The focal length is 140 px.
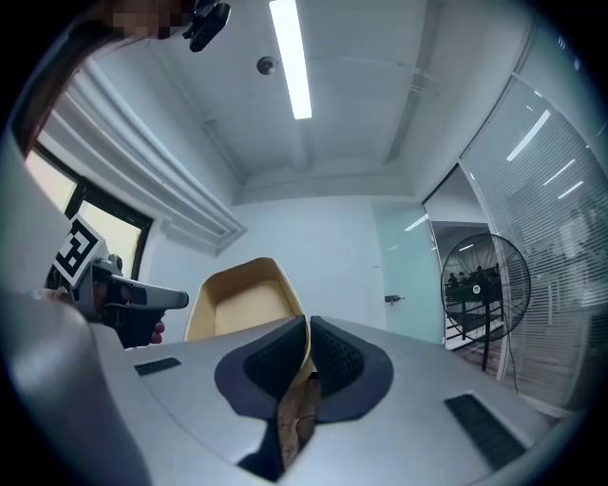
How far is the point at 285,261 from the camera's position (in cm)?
206.4

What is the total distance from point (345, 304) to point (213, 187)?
2684mm

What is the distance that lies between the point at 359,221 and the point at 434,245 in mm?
1282

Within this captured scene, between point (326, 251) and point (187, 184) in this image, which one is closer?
point (187, 184)

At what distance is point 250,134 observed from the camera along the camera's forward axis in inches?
81.01

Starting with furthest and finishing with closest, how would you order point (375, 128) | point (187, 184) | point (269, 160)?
point (269, 160)
point (375, 128)
point (187, 184)

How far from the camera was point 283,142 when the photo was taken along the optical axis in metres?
2.300

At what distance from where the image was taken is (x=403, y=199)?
214.1cm

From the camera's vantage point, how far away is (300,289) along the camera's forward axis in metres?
1.912

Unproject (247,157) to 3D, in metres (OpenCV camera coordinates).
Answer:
(-1.179, -1.723, 2.489)

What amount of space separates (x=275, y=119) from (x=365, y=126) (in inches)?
61.36

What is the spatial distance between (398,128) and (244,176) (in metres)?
3.273

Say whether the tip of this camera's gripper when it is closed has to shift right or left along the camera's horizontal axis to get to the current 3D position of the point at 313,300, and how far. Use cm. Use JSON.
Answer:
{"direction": "right", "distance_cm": 9.8}

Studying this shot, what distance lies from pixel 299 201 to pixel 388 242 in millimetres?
1531

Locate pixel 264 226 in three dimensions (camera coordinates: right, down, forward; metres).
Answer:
(-0.693, -0.288, 2.294)

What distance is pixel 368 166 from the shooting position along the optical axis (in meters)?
2.626

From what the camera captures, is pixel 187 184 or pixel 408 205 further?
pixel 408 205

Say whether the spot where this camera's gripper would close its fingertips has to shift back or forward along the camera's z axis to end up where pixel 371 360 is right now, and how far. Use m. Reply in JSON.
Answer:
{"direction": "back", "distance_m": 0.052}

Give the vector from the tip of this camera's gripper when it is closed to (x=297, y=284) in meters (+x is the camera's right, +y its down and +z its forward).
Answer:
(-0.120, 0.501, 1.832)

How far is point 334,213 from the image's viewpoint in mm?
2213

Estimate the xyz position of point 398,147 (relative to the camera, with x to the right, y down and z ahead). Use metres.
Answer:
(1.908, -2.019, 2.389)

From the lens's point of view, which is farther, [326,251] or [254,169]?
[254,169]

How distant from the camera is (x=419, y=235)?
6.273 feet

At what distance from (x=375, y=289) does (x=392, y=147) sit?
2.835 meters

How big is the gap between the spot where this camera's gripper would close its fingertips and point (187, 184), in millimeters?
1731

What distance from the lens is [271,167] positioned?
2.817 metres

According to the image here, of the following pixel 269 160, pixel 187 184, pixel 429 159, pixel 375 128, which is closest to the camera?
pixel 187 184
